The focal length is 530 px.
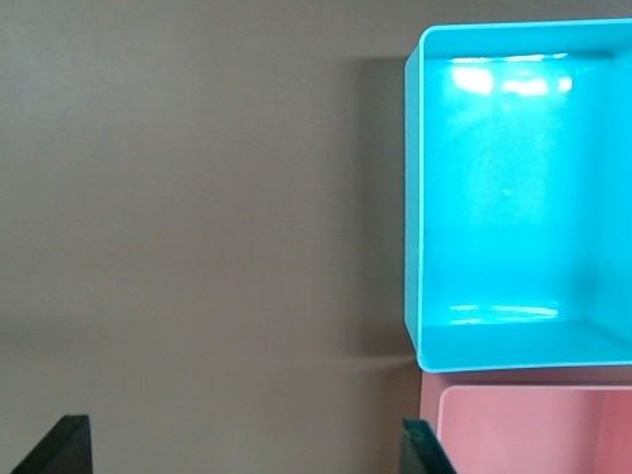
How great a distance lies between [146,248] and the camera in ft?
1.886

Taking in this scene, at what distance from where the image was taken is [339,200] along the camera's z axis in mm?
578

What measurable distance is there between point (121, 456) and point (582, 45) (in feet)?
2.221

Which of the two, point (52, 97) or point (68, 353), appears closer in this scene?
point (52, 97)

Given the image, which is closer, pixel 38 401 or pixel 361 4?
pixel 361 4

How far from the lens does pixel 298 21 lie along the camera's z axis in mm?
542

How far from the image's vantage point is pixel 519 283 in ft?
1.993

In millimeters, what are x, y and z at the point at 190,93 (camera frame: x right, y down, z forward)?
(-133, -151, 548)

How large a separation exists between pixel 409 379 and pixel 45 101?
508 millimetres

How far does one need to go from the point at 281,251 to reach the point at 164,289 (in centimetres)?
13.9

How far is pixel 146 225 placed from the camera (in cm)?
57.0

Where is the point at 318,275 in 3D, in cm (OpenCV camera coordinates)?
(0.2, 4.3, 59.2)

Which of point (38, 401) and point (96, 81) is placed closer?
point (96, 81)

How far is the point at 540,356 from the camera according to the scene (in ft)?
1.744

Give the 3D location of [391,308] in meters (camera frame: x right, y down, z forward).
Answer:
(0.085, 0.081, 0.603)

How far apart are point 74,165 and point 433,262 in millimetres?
409

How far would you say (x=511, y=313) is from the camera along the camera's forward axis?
0.614 meters

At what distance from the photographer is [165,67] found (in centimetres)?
54.3

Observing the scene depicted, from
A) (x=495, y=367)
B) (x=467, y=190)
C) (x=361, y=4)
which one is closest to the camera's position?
(x=495, y=367)

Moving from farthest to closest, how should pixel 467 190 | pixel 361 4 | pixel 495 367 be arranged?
pixel 467 190
pixel 361 4
pixel 495 367

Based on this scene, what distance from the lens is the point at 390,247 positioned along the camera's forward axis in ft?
1.938

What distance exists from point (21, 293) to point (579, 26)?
623 mm

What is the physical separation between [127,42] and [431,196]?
36.1 cm
